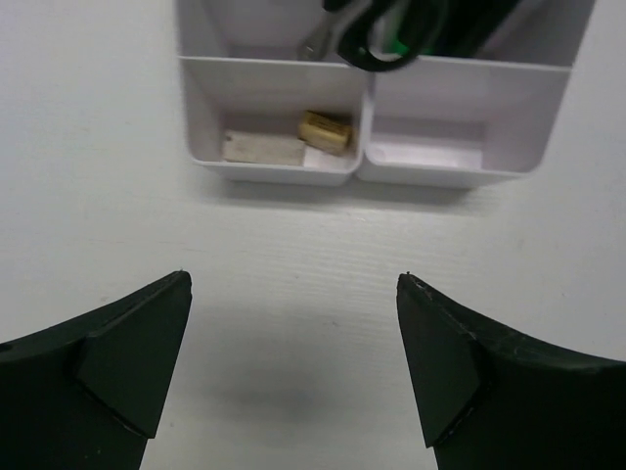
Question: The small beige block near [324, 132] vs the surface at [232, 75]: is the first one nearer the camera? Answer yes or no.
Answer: No

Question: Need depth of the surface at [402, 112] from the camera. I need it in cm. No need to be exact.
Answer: 26 cm

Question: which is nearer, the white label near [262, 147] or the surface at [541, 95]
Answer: The surface at [541, 95]

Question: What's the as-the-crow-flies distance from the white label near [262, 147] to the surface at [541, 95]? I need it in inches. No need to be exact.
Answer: 6 in

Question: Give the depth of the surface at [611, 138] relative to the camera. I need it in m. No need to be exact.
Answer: 0.27 m

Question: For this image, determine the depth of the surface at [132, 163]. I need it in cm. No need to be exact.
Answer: 28 cm

